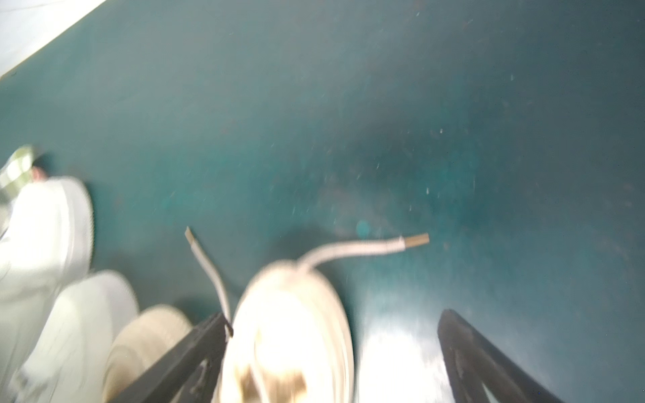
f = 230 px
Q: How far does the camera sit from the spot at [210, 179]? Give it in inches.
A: 10.3 inches.
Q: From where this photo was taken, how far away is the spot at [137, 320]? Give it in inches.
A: 9.0 inches.
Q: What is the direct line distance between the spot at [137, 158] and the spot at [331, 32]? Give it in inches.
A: 11.6 inches.
